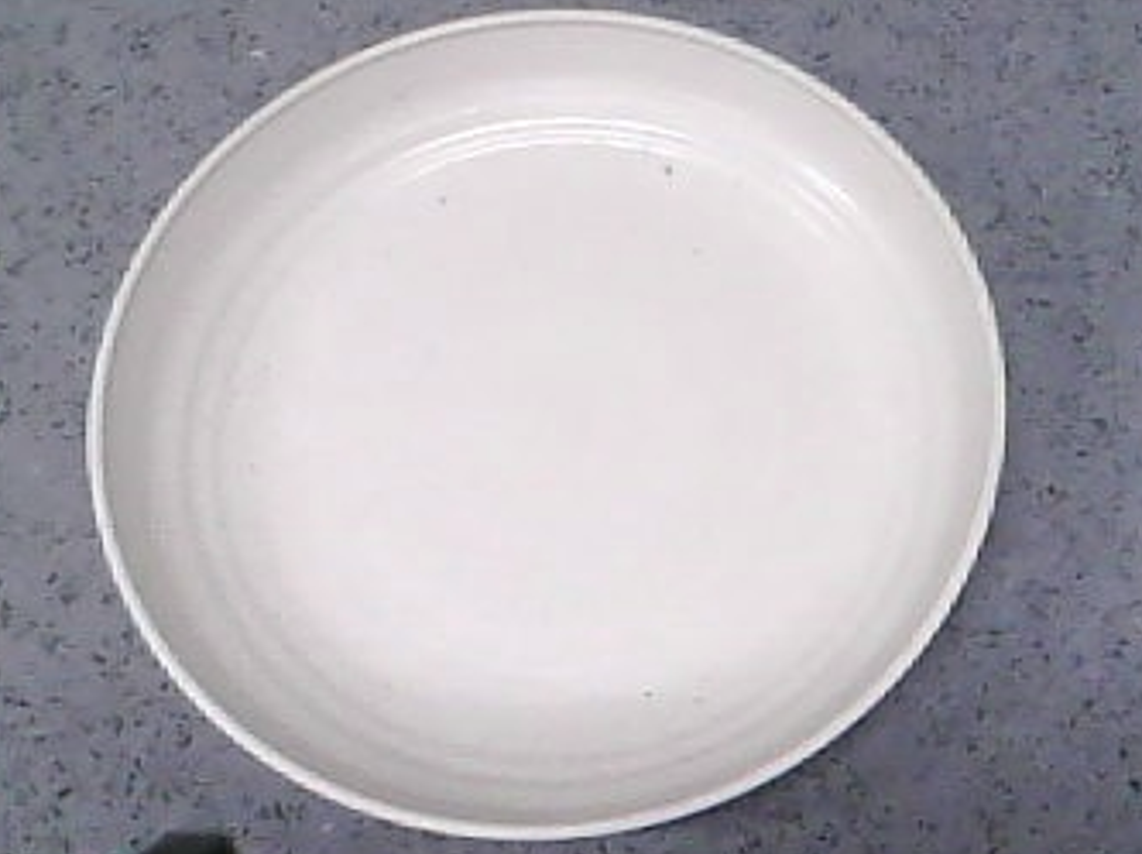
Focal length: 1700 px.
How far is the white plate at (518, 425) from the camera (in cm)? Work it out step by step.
Real size ≈ 19.2 cm
Edge pixels: (90, 425), (1003, 425)
Size in pixels = 1003 − 90 = 913 px
Depth = focal length × real size / size in pixels = 1700 × 19.2 / 913 = 35.8 cm
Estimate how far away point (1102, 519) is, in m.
0.386
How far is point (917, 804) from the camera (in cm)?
36.0
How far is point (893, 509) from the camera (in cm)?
37.0
